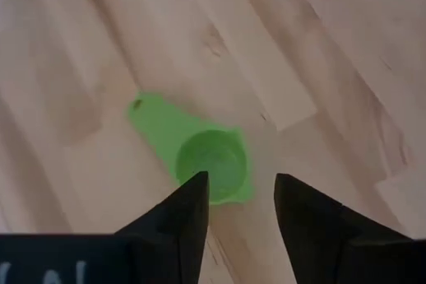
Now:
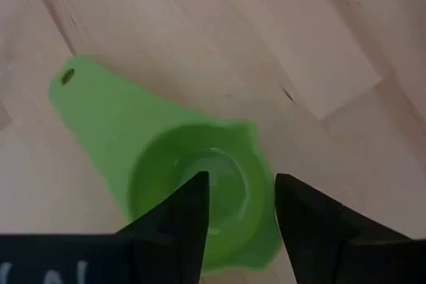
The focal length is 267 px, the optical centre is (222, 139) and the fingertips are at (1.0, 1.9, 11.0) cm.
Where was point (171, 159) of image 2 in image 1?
[200, 152]
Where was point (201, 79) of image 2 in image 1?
[215, 105]
